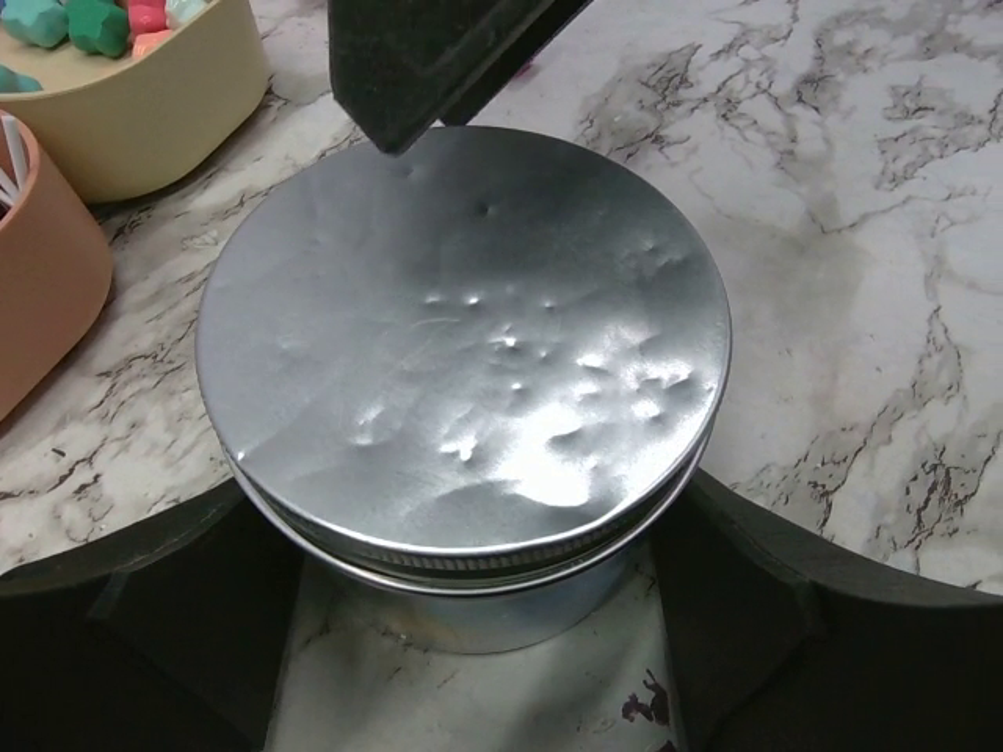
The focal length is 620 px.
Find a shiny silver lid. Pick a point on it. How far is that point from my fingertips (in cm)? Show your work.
Where the fingertips would meet: pixel (478, 461), depth ≈ 14.9 cm
Shiny silver lid: pixel (464, 345), depth ≈ 9.1 cm
Ahead = object depth - fingertip depth = 9.1 - 14.9 = -5.8 cm
Right of the fingertips ≈ 0.1 cm
Down from the fingertips ≈ -2.4 cm
Total distance = √(ahead² + right² + down²) = √((-5.8)² + 0.1² + (-2.4)²) = 6.3 cm
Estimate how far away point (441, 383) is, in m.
0.09
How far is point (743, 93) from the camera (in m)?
0.24
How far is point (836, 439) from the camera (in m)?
0.16
